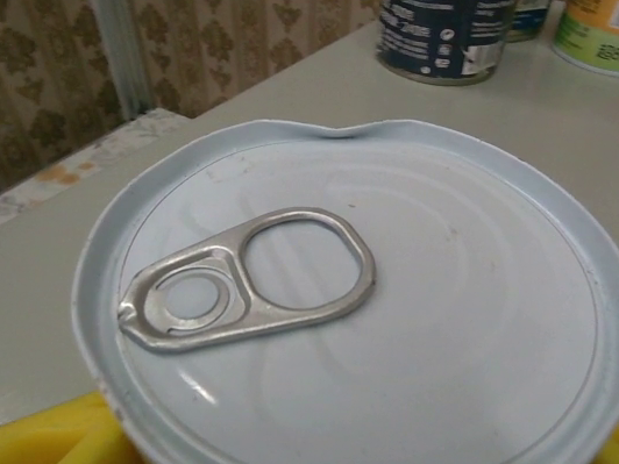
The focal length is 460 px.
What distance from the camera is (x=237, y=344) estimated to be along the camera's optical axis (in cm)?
6.5

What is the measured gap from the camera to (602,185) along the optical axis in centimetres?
17.8

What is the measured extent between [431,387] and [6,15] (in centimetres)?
87.2

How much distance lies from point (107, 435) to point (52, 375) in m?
0.06

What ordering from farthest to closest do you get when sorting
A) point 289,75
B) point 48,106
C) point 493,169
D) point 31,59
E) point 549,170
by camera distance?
point 48,106, point 31,59, point 289,75, point 549,170, point 493,169

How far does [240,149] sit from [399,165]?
3.3cm

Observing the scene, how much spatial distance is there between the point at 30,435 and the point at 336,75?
217mm

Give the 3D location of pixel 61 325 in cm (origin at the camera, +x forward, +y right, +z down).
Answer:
(12.7, -6.7, 2.5)

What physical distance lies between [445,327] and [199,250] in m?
0.04

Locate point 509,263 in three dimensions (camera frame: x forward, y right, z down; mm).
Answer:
(73, 33, 5)

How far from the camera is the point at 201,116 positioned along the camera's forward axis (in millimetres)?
211

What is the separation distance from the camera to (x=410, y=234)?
78 millimetres

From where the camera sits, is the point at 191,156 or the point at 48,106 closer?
the point at 191,156

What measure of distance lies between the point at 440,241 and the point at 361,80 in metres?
0.18

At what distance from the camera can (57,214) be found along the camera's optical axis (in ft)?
0.52

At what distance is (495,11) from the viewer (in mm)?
216

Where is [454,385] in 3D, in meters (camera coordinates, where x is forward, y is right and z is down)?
(0.060, 0.019, 0.021)

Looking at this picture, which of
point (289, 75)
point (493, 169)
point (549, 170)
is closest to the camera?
point (493, 169)

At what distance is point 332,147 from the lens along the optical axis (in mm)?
93

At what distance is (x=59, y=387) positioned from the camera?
11.3 centimetres

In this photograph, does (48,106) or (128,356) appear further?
(48,106)

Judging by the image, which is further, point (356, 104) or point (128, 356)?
point (356, 104)

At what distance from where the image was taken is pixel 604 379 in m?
0.06
